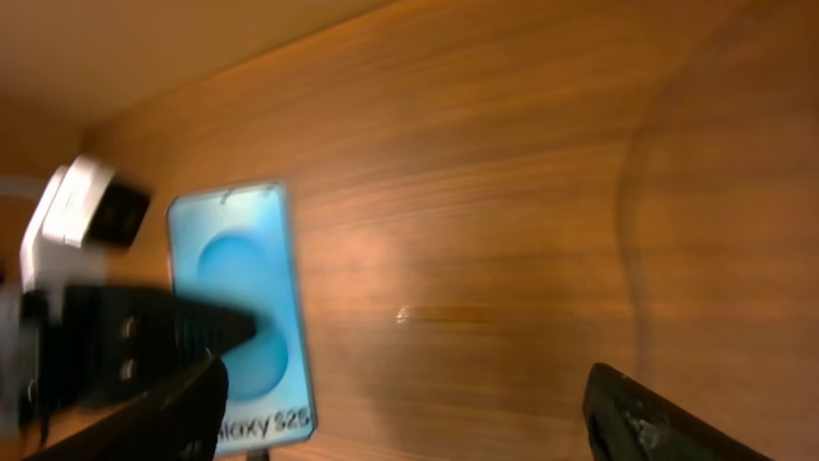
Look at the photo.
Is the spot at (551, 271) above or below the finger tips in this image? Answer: In the image, the spot at (551, 271) is above the finger tips.
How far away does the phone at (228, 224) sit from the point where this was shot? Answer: Looks like 25.2 cm.
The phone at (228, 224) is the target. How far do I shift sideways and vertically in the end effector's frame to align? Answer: Move 10.9 cm to the left and 3.1 cm down.
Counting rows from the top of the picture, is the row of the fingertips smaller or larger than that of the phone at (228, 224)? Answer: The row number is larger for the fingertips.
